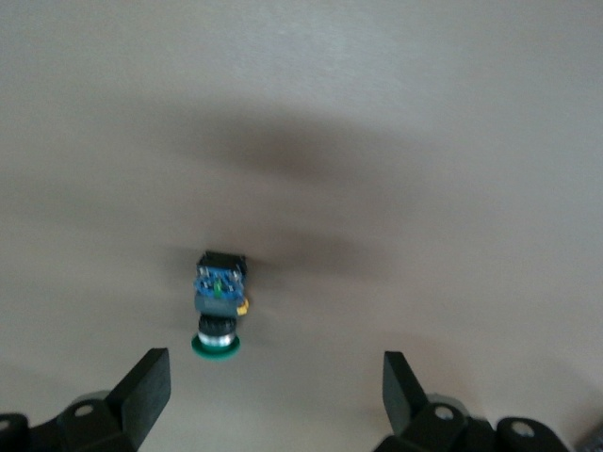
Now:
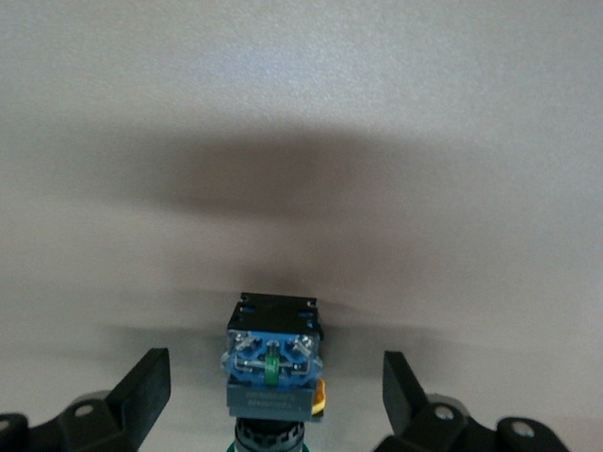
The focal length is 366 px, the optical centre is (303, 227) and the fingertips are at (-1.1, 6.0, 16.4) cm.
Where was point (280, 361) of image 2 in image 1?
[222, 284]
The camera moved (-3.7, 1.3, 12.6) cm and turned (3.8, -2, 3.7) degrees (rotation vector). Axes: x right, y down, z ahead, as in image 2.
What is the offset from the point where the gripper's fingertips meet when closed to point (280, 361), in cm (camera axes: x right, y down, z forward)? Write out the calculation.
Match in image 1: (222, 284)
Lens distortion: small
With the camera's turn undone = (222, 284) rotated by (-3.8, 2, -3.7) degrees = (239, 313)
Parallax in y = 313 - 361 = -48 px
Pixels from centre = 313 - 227 = 86 px
Depth = (focal length * move down - pixels from centre * move ahead) / parallax = (366 * 1.3 - 86 * 12.6) / (-48) = (475.8 - 1083.6) / (-48) = -607.8 / (-48) = 12.7 cm
Right of the camera = (x - centre x) * depth / focal length = (280 - 303) * 12.7 / 366 = -0.8 cm
Down from the camera = (y - centre y) * depth / focal length = (361 - 227) * 12.7 / 366 = 4.6 cm
From the fingertips = (right, down, depth) - fingertips = (-0.8, 4.6, 12.7) - (-1.1, 6.0, 16.4) = (0.3, -1.4, -3.7) cm
Between the fingers? maybe
